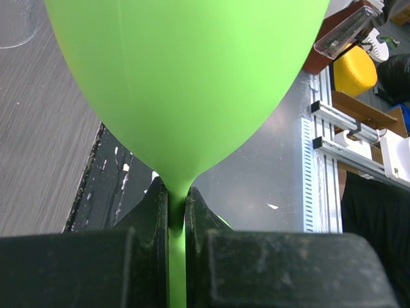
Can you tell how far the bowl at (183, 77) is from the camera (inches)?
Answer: 2.4 in
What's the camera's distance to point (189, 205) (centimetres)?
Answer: 10.5 cm
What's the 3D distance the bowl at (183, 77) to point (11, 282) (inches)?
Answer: 1.9 in
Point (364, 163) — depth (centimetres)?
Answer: 77.7 cm
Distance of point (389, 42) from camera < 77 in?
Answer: No
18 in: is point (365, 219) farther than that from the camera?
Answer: Yes
